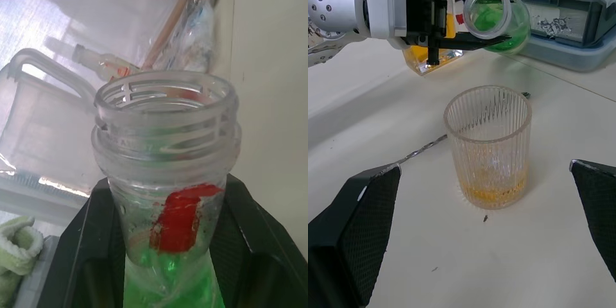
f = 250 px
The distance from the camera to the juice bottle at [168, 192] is 0.061 m.
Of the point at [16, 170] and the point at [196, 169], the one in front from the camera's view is the point at [196, 169].
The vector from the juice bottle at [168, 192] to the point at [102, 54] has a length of 0.542 m.
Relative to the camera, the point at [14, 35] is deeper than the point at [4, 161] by 0.398 m.
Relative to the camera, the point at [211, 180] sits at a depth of 0.064 m.
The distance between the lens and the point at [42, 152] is 0.320 m.
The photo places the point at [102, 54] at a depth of 0.540 m.
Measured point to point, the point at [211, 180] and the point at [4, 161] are 0.319 m apart.
